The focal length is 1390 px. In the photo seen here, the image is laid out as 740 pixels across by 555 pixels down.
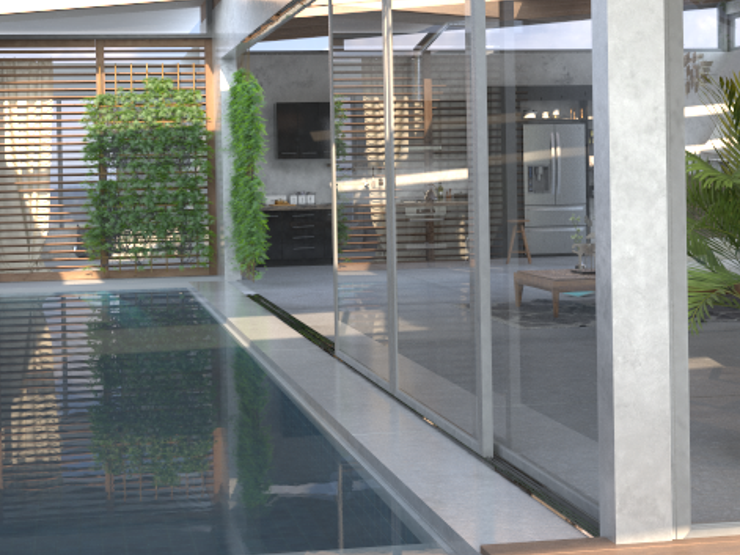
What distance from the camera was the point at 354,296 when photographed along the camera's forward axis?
368 inches

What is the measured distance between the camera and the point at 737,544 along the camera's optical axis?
491cm

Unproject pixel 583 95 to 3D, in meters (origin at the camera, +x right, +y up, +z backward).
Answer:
(0.81, 0.69, -5.30)

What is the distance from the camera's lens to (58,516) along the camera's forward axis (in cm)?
575

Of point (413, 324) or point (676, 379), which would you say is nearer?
point (676, 379)

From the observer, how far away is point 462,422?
6.83 m

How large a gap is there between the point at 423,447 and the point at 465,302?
28.8 inches

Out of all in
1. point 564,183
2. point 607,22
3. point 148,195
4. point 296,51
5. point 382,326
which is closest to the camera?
point 607,22

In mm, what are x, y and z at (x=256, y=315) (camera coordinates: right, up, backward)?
(-1058, -349, -13007)

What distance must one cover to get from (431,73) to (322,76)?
1293 cm

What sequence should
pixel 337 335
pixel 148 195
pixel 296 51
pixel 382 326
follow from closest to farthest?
pixel 382 326 < pixel 337 335 < pixel 148 195 < pixel 296 51

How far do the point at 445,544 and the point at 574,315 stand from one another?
1018mm

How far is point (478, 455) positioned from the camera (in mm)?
6551

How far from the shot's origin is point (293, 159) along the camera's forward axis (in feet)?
65.3

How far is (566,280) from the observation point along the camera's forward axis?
558 cm

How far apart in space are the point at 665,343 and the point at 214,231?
44.5 feet

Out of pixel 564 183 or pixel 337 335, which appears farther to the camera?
pixel 337 335

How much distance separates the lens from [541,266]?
586 cm

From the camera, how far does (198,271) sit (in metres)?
17.9

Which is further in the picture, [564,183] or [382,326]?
[382,326]

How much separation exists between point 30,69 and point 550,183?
1351 cm

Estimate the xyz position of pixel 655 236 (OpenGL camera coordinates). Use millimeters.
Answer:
(989, 144, -4879)

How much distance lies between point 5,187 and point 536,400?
43.6ft
